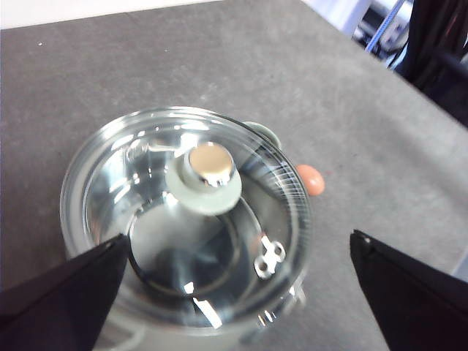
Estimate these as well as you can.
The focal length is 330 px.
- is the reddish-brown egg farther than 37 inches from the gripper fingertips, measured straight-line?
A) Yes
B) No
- B) No
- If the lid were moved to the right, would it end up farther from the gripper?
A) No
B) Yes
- A) No
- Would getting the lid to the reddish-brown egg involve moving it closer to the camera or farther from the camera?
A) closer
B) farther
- B) farther
